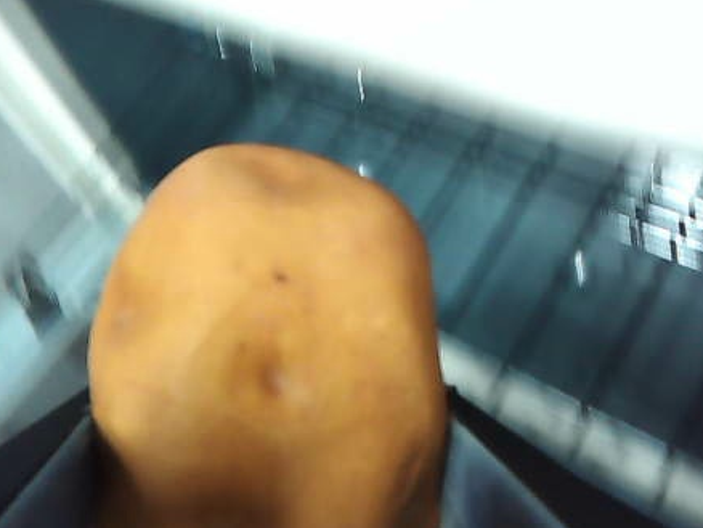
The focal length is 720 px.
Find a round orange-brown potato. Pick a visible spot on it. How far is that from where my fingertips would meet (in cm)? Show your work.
Where the fingertips would meet: at (276, 403), depth: about 13.4 cm
Round orange-brown potato: at (267, 387), depth: about 9.8 cm
Ahead = object depth - fingertip depth = 9.8 - 13.4 = -3.6 cm
Right of the fingertips: about -0.1 cm
Down from the fingertips: about -0.9 cm
Total distance = sqrt(ahead^2 + right^2 + down^2) = sqrt((-3.6)^2 + (-0.1)^2 + (-0.9)^2) = 3.7 cm
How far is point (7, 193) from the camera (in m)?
0.443
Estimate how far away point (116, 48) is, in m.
0.289
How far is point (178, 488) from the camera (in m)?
0.098
